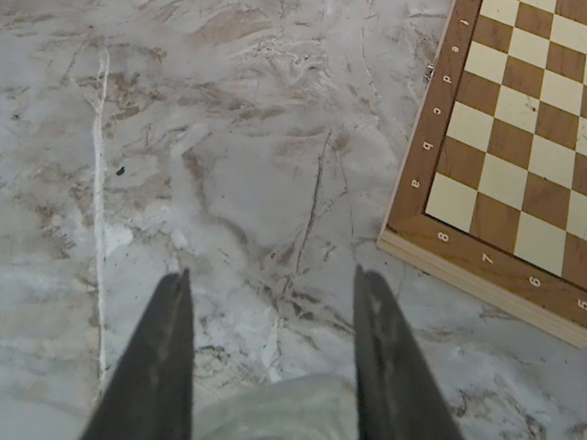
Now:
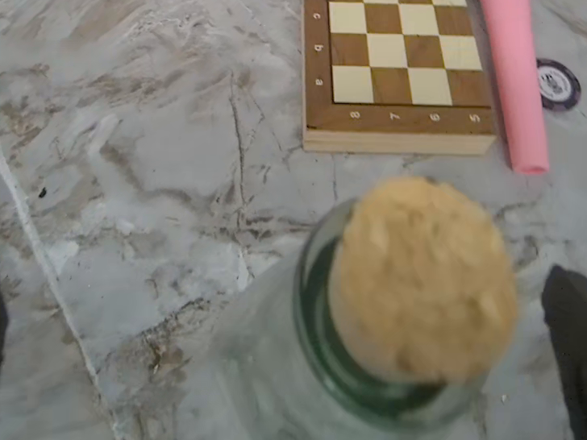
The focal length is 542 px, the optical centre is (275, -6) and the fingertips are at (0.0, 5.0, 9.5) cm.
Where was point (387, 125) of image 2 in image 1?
[476, 265]
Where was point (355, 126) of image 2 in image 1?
[439, 249]
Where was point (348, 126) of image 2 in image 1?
[431, 246]
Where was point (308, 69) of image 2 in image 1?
[409, 164]
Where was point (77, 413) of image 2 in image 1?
[76, 399]
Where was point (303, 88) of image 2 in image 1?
[397, 180]
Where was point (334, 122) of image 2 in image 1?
[417, 235]
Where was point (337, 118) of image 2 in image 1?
[422, 231]
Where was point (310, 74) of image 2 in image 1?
[409, 170]
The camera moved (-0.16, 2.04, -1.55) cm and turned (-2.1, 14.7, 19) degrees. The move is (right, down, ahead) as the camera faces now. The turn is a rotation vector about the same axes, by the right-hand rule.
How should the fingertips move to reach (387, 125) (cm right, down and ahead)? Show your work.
In image 1: (476, 265)
Lens distortion: small, but non-square pixels can throw off triangulation
Depth ≈ 34.2 cm
Right of the camera ≈ 7.1 cm
Down from the camera ≈ 7.7 cm
From the fingertips = (right, down, depth) - fingertips = (7.1, 7.7, 34.2) - (0.0, 5.0, 9.5) = (7.1, 2.7, 24.7) cm
Is that point where the fingertips would close? no
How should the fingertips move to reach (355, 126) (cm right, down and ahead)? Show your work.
In image 1: (439, 249)
Lens distortion: small, but non-square pixels can throw off triangulation
Depth ≈ 34.1 cm
Right of the camera ≈ 5.0 cm
Down from the camera ≈ 7.7 cm
From the fingertips = (right, down, depth) - fingertips = (5.0, 7.7, 34.1) - (0.0, 5.0, 9.5) = (5.0, 2.7, 24.6) cm
Is that point where the fingertips would close? no
